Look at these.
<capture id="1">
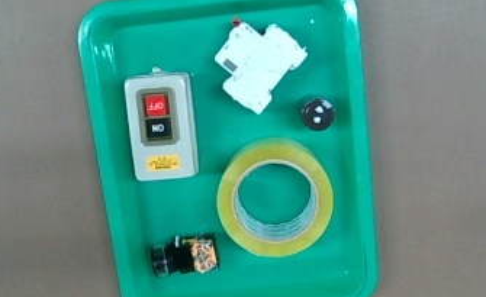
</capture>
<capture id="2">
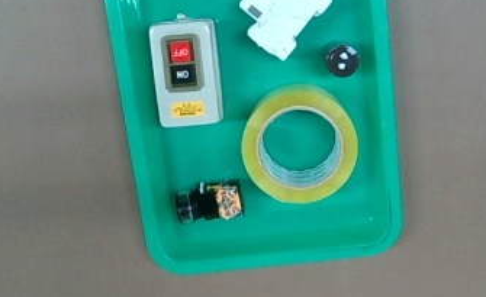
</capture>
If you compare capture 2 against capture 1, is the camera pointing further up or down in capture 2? down
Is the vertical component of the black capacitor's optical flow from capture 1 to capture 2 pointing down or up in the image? up
